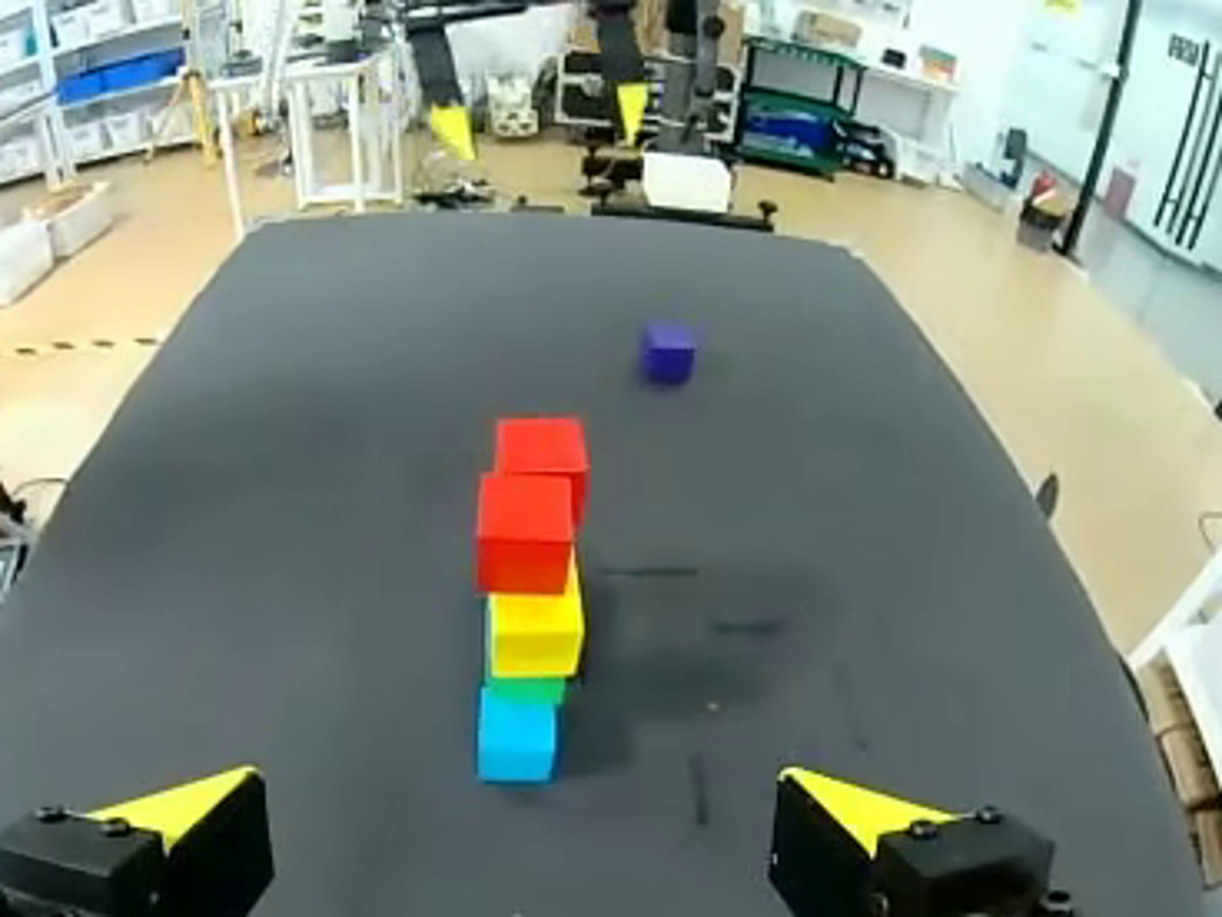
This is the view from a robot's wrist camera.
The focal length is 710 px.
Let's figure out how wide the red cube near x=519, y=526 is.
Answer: 1.2 inches
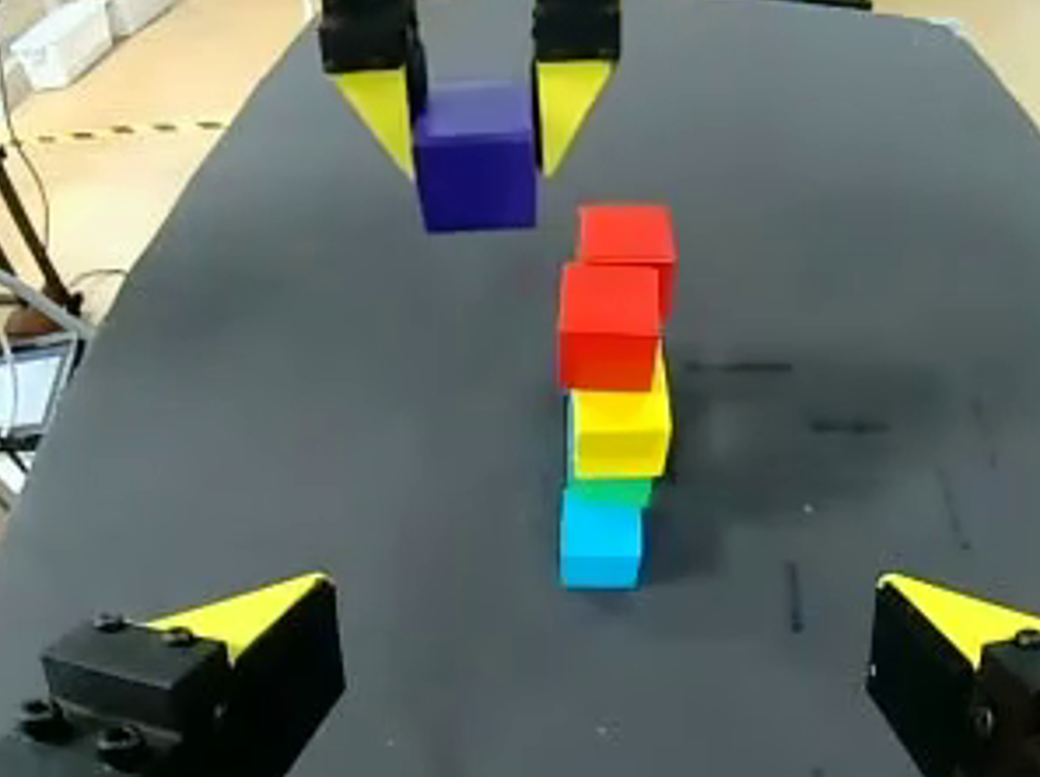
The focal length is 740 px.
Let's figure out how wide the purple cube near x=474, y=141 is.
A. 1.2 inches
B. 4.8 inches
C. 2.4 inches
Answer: A.
